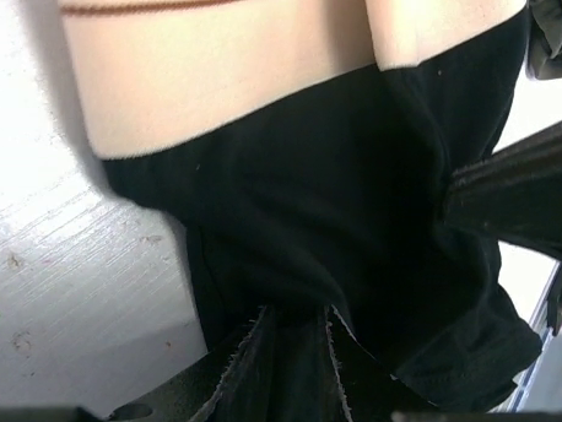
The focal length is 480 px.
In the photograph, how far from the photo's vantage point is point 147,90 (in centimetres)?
9.9

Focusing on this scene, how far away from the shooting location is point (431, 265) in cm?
15.6

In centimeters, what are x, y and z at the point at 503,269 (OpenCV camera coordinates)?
(17.0, 4.4, 34.9)

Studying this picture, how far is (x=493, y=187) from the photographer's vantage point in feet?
0.375

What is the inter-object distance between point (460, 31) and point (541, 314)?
1.420ft

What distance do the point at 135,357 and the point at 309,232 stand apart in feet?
0.201

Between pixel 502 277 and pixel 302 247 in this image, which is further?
pixel 502 277

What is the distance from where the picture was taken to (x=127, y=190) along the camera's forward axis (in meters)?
0.108

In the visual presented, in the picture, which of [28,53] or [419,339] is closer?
[28,53]

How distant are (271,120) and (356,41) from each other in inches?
1.61

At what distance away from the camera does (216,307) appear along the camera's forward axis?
131 mm

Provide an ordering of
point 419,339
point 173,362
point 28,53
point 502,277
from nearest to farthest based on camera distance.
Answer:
point 28,53
point 173,362
point 419,339
point 502,277

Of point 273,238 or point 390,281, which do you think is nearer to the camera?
point 273,238

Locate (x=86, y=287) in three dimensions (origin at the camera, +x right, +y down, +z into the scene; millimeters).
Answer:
(-42, 17, 106)

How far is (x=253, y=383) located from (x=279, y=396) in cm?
5.5

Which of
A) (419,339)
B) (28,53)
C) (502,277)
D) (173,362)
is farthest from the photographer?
(502,277)

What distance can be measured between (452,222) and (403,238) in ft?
0.123

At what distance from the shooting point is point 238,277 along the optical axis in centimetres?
13.5

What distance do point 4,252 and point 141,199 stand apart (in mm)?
29

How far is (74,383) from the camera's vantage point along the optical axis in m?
0.107

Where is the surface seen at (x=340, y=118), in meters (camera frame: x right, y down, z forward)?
(0.019, -0.029, 0.153)

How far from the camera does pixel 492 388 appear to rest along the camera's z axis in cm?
23.5

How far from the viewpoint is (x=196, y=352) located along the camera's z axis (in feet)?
0.436
